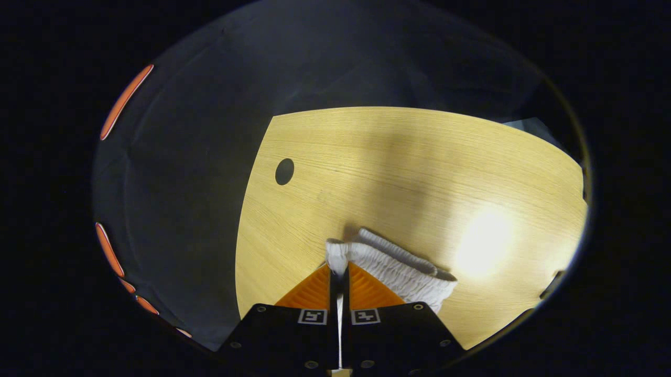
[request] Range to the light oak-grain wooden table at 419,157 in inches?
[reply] 7.5
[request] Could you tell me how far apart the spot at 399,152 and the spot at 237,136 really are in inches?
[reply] 13.8
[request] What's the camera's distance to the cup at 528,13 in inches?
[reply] Not visible
